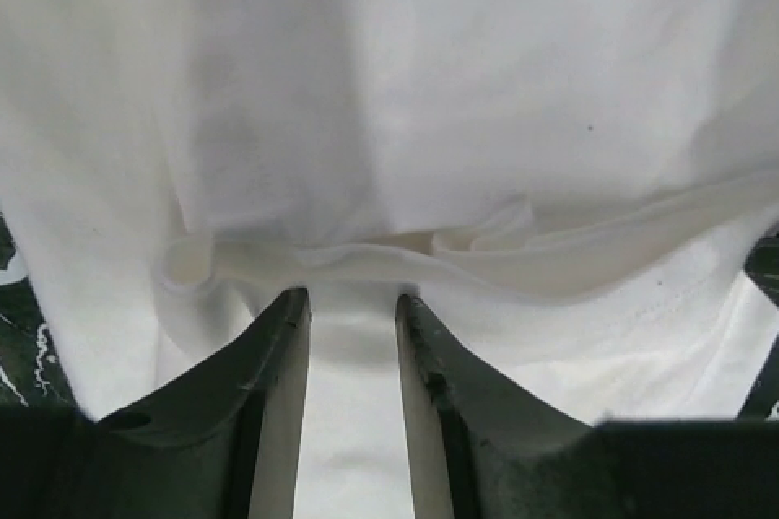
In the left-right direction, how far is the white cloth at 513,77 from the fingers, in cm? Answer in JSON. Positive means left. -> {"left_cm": -3.5}
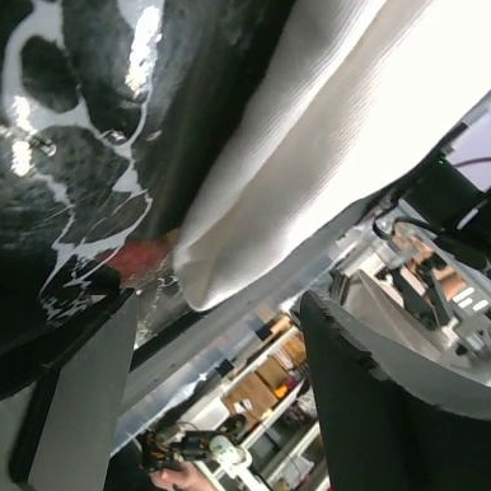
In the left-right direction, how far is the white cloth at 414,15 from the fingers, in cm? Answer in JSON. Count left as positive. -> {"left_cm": -3.3}
